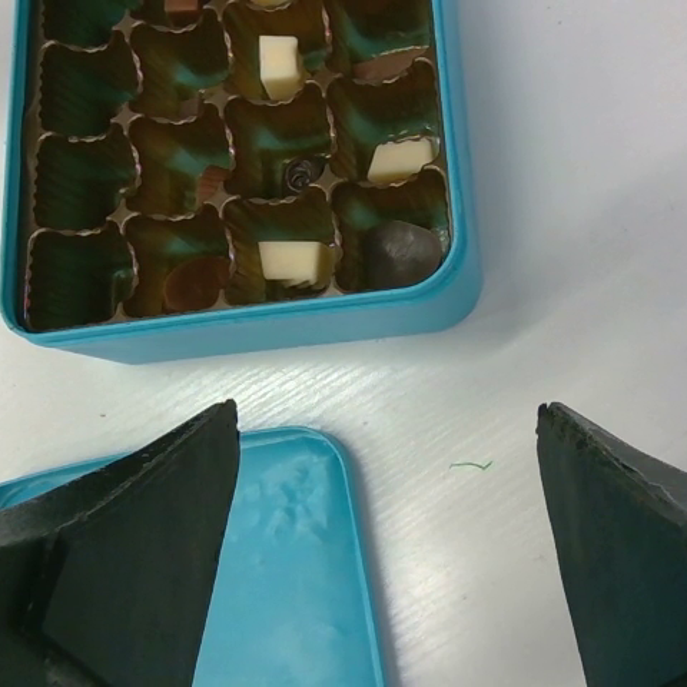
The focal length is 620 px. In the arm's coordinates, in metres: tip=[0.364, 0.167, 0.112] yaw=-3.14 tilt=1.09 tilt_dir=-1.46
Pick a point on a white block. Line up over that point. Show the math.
White block: pixel (279, 46)
Going straight down, the gripper lands at: (440, 434)
Offset right in the image ≈ -0.060 m
Offset up in the image ≈ 0.158 m
Image right, in the arm's axes = (cos(yaw), sin(yaw)) = (cos(-3.14), sin(-3.14)) = (-1.000, -0.002)
Image up, in the arm's axes = (-sin(yaw), cos(yaw)) = (0.002, -1.000)
Move = offset right × image right + offset up × image up = -0.060 × (-1.000, -0.002) + 0.158 × (0.002, -1.000) = (0.060, -0.158) m
New position = tip + move = (0.364, 0.167) + (0.060, -0.158) = (0.424, 0.009) m
Length of the move = √(0.060² + (-0.158)²) = 0.169 m
Lined up to begin with (within 0.02 m)? 0.169 ≥ 0.02, so no
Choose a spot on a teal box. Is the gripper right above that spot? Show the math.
Teal box: pixel (143, 113)
Going straight down, the gripper lands at: (440, 434)
Offset right in the image ≈ -0.119 m
Offset up in the image ≈ 0.134 m
Image right, in the arm's axes = (cos(yaw), sin(yaw)) = (cos(-3.14), sin(-3.14)) = (-1.000, -0.002)
Image up, in the arm's axes = (-sin(yaw), cos(yaw)) = (0.002, -1.000)
Move = offset right × image right + offset up × image up = -0.119 × (-1.000, -0.002) + 0.134 × (0.002, -1.000) = (0.119, -0.134) m
New position = tip + move = (0.364, 0.167) + (0.119, -0.134) = (0.483, 0.033) m
Length of the move = √(0.119² + (-0.134)²) = 0.179 m
Lined up (within 0.02 m)? 0.179 ≥ 0.02, so no
